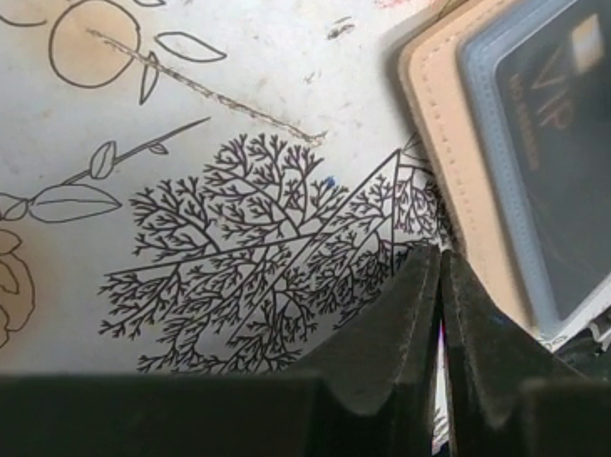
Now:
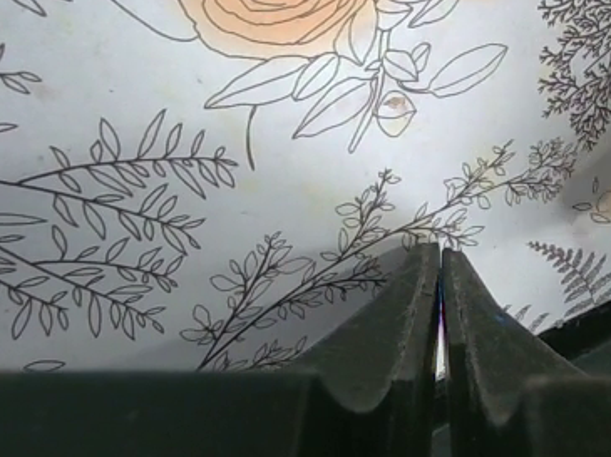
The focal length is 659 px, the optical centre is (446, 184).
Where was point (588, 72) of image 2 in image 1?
[233, 342]
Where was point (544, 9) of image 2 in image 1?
[112, 329]
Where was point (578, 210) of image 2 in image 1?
hidden
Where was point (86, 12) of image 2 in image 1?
out of view
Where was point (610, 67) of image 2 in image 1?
[268, 320]
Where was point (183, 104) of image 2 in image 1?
out of view
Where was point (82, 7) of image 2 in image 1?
out of view
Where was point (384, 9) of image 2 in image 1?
out of view
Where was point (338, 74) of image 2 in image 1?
out of view
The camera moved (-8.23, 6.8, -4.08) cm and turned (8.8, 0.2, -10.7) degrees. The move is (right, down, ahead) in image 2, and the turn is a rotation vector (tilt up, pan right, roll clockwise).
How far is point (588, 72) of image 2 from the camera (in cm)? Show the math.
Same point in image 1: (233, 342)
Lens distortion: small
With the camera's turn undone = (233, 342) rotated by (-8.8, -0.2, 10.7) degrees = (184, 408)
Parallax in x = 184 - 588 = -404 px
Pixels from centre = 184 - 446 = -262 px
Depth = (focal length * move right - pixels from centre * move ahead) / parallax = (659 * (-8.23) - (-262) * (-4.08)) / (-404) = (-5423.57 - 1068.96) / (-404) = -6492.53 / (-404) = 16.1 cm
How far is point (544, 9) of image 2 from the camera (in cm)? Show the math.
Same point in image 1: (112, 329)
Lens distortion: small
With the camera's turn undone = (112, 329) rotated by (-8.8, -0.2, 10.7) degrees = (64, 370)
Parallax in x = 64 - 544 = -480 px
Pixels from centre = 64 - 446 = -382 px
Depth = (focal length * move right - pixels from centre * move ahead) / parallax = (659 * (-8.23) - (-382) * (-4.08)) / (-480) = (-5423.57 - 1558.56) / (-480) = -6982.13 / (-480) = 14.5 cm
